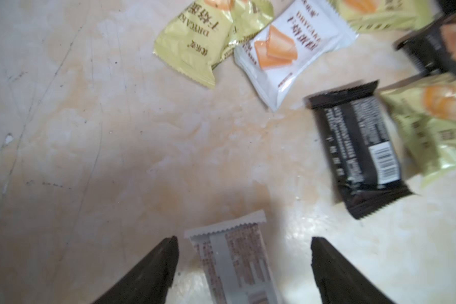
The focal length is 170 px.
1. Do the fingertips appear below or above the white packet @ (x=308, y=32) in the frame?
below
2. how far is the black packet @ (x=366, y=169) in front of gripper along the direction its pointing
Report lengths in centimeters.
4.2cm
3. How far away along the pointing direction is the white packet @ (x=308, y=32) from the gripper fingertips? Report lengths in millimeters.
91mm
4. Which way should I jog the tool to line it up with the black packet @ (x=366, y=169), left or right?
right
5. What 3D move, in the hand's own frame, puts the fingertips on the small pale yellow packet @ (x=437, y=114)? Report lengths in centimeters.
right: 13.3cm, up: 5.6cm, forward: 5.2cm
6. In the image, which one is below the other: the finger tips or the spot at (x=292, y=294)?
the spot at (x=292, y=294)
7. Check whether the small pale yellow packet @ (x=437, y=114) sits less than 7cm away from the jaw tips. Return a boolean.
false
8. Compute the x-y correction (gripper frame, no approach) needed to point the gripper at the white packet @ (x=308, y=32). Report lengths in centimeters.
right: 5.0cm, up: 10.4cm
